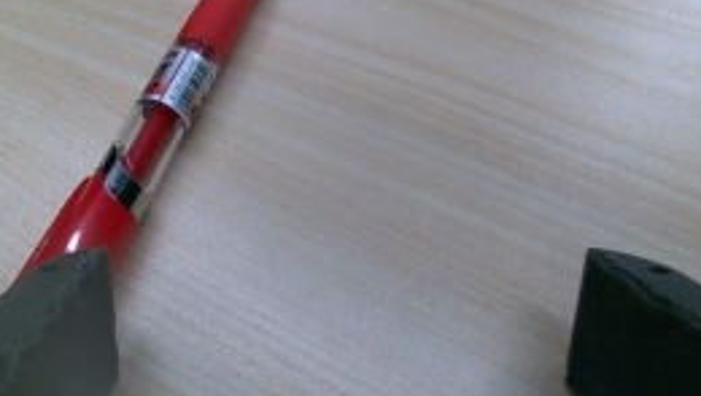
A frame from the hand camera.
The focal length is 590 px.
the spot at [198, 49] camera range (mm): 127
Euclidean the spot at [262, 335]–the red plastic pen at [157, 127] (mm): 47
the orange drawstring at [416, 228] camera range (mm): Orange drawstring not found.
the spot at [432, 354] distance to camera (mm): 104
